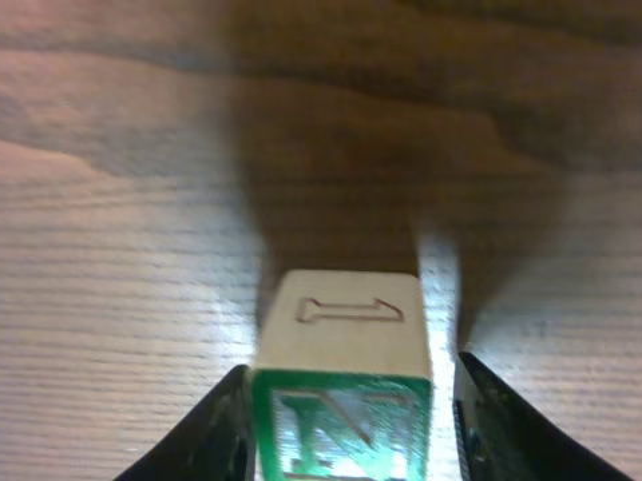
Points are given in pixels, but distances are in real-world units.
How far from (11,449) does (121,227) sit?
93mm

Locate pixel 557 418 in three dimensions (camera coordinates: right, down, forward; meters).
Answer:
(0.059, 0.045, 0.105)

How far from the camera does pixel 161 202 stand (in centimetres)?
9.2

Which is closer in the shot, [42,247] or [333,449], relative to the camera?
[333,449]

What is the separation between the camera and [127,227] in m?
0.096

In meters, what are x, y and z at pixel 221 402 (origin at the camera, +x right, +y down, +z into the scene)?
(-0.017, 0.028, 0.076)

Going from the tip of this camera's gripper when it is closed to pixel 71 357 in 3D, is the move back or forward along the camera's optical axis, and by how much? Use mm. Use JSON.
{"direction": "forward", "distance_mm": 21}

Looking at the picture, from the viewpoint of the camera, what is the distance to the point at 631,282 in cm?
8.6

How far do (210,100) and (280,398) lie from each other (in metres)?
0.055

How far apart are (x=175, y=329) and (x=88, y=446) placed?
5.7 cm

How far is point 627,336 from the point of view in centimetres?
9.2

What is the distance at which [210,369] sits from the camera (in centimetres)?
11.1

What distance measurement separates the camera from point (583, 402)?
10.1 cm

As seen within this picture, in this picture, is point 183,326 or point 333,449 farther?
point 183,326

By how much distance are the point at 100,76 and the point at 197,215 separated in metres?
0.031

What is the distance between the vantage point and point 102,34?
0.079m

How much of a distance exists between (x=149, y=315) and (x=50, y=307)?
0.025 m

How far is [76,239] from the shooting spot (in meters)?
0.099

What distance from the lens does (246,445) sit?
0.085 metres

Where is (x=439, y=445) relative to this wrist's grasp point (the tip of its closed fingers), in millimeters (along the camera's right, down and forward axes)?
(27, 20, 19)

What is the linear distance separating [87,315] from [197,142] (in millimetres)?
55

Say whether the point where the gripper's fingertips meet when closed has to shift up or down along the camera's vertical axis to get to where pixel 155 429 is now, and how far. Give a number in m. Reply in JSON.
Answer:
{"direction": "down", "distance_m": 0.019}

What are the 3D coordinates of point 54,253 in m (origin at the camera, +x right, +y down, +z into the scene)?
(-0.061, 0.003, 0.102)

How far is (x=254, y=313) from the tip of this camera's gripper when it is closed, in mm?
28

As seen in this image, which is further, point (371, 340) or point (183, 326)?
point (183, 326)
